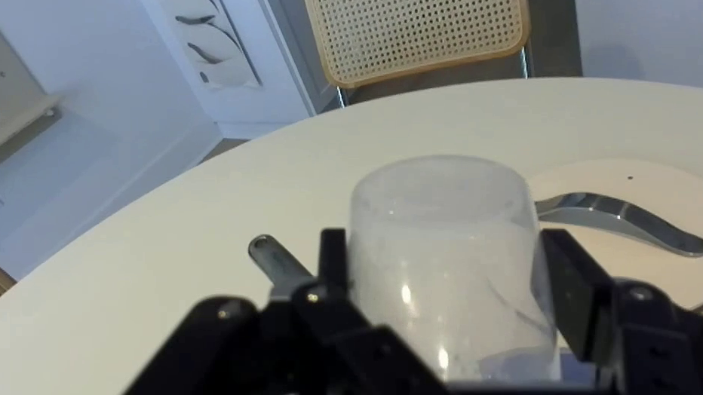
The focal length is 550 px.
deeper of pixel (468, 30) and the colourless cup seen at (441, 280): Pixel (468, 30)
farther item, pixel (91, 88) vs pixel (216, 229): Pixel (91, 88)
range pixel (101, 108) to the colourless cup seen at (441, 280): 2.33 m
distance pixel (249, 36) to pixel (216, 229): 1.58 m
